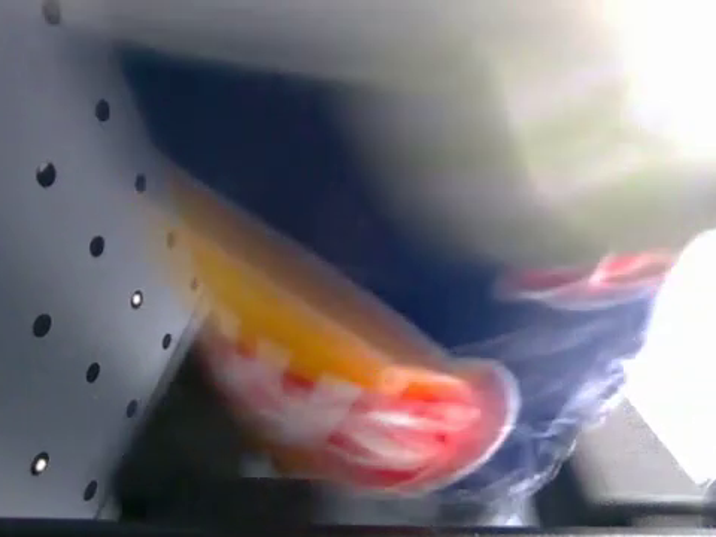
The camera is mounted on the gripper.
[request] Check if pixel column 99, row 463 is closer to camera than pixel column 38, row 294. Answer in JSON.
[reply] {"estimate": false}
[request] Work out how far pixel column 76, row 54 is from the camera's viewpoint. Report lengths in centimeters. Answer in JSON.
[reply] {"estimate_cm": 10.6}
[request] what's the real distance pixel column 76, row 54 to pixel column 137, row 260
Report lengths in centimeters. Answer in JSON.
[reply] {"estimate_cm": 5.5}
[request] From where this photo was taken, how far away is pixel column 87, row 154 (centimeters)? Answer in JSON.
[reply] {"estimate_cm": 11.3}
